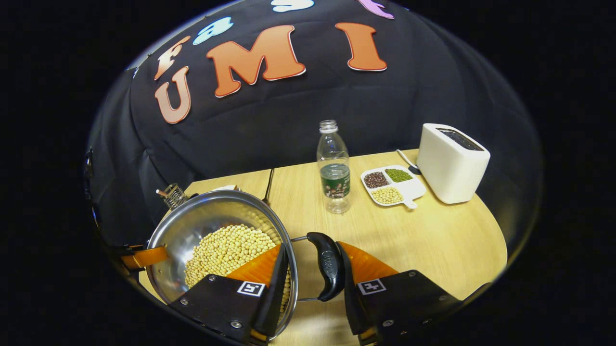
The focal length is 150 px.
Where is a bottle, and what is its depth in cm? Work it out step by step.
Pixel: (332, 154)
Edge pixels: (318, 167), (348, 165)
Apparent size = sqrt((348 - 318)**2 + (167 - 165)**2) = 30 px
Physical size ~ 5.5 cm
Distance from the camera = focal length * physical size / apparent size = 150 * 5.5 / 30 = 27.5 cm
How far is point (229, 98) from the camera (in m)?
0.456
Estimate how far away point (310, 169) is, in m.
0.529
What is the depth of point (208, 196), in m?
0.196
